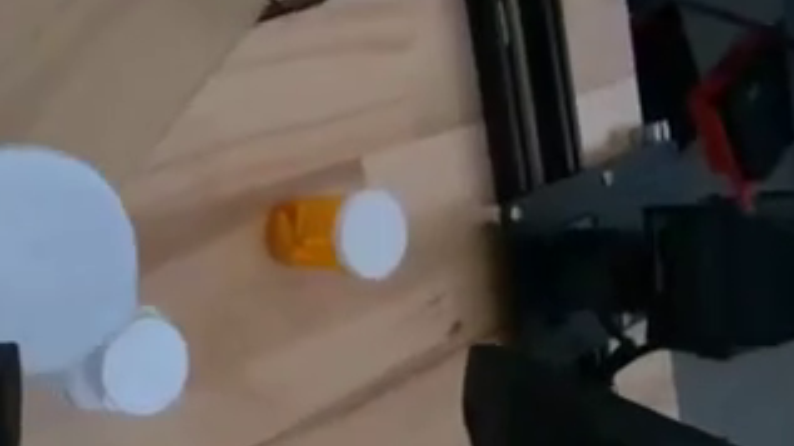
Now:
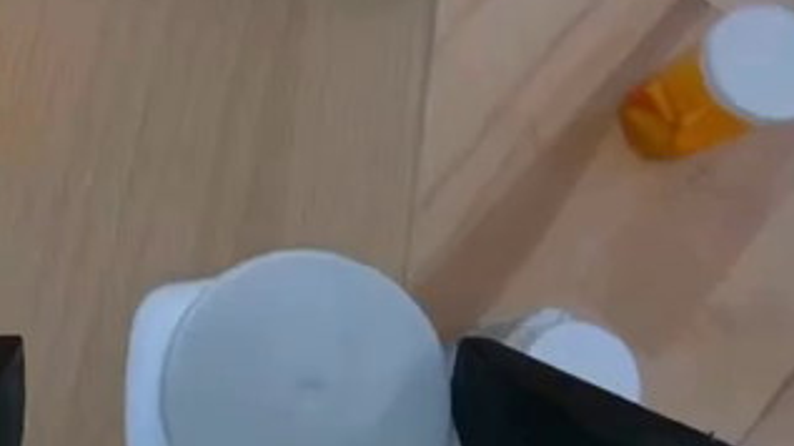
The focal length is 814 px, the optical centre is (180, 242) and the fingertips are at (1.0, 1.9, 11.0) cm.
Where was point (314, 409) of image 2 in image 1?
[32, 273]
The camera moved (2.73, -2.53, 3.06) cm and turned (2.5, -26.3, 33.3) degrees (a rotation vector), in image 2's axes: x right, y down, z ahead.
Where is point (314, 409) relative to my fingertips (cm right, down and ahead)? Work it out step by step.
Match in image 1: (32, 273)
Lens distortion: small
Corrected for the turn = (32, 273) rotated by (-2.5, 26.3, -33.3) degrees = (446, 278)
Parallax in x = 446 - 314 = 132 px
Pixels from centre = 446 - 180 = 266 px
Depth = (focal length * move right - pixels from centre * move ahead) / parallax = (814 * 2.73 - 266 * 3.06) / 132 = (2222.22 - 813.96) / 132 = 1408.26 / 132 = 10.7 cm
Right of the camera = (x - centre x) * depth / focal length = (314 - 180) * 10.7 / 814 = 1.8 cm
Down from the camera = (y - centre y) * depth / focal length = (409 - 242) * 10.7 / 814 = 2.2 cm
From the fingertips = (right, down, depth) - fingertips = (1.8, 2.2, 10.7) - (1.0, 1.9, 11.0) = (0.8, 0.3, -0.3) cm
Between the fingers? yes
